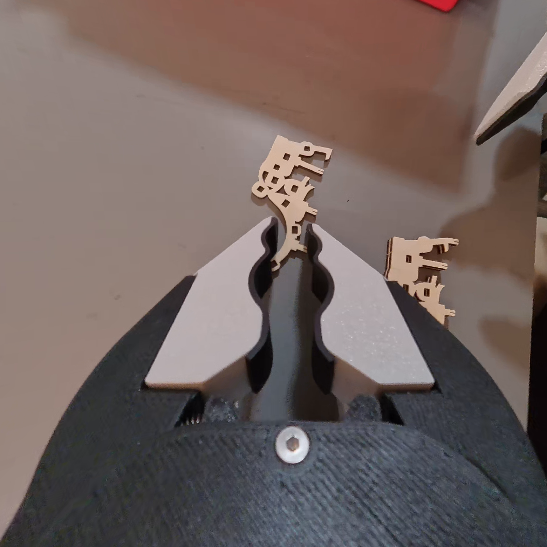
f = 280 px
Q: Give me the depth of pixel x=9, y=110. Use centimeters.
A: approx. 15.4 cm
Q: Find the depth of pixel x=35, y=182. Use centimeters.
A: approx. 15.0 cm
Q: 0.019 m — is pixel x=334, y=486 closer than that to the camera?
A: no
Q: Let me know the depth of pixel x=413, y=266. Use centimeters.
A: approx. 14.7 cm
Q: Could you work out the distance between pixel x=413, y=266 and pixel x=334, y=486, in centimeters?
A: approx. 12.6 cm
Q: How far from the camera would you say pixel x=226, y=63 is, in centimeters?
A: approx. 16.5 cm
